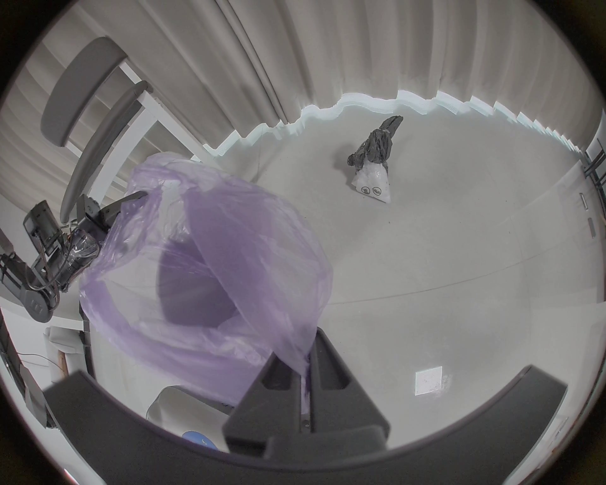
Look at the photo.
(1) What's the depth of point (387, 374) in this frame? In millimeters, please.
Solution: 273 mm
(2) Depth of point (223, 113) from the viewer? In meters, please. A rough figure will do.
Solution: 0.58 m
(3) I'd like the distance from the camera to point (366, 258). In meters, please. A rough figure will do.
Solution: 0.37 m
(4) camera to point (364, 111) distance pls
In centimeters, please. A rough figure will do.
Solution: 52 cm
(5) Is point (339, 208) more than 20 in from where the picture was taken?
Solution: No
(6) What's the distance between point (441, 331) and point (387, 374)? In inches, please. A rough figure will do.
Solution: 6 in
